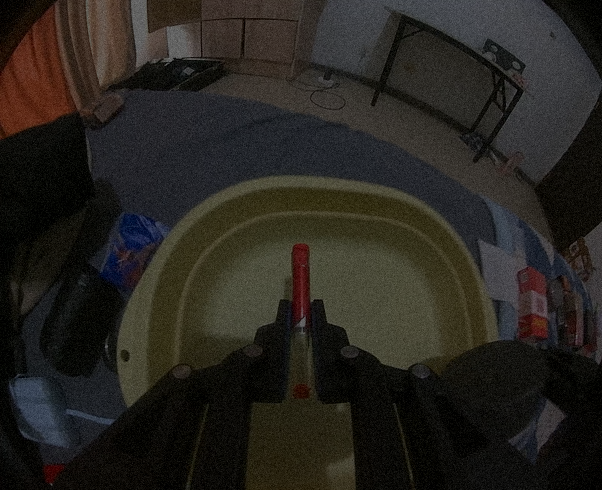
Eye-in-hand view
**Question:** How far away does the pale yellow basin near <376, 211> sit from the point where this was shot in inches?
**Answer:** About 6 in

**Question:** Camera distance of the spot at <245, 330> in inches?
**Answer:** About 5 in

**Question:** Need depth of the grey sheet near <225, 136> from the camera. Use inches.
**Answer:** About 8 in

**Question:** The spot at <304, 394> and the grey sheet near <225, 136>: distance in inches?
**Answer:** About 9 in

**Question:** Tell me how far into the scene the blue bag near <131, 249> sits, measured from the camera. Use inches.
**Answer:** About 5 in

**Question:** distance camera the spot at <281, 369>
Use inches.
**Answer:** About 3 in

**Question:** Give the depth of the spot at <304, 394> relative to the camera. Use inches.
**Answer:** About 4 in

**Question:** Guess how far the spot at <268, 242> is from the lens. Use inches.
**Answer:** About 6 in

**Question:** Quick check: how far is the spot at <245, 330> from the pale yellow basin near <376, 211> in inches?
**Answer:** About 5 in

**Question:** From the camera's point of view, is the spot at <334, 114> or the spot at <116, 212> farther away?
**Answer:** The spot at <334, 114>

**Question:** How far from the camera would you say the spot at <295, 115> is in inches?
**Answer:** About 9 in

